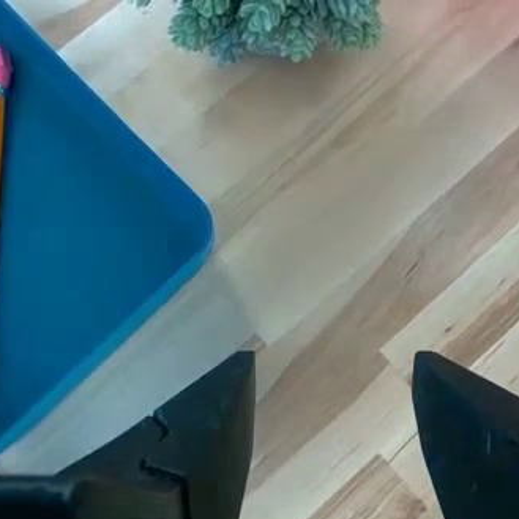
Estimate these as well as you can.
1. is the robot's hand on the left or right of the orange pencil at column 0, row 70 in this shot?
right
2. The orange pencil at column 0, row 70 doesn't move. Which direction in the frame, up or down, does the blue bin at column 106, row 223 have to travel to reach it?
up
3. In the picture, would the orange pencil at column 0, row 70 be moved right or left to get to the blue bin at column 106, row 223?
right
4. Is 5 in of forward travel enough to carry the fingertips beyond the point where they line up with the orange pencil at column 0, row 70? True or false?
False
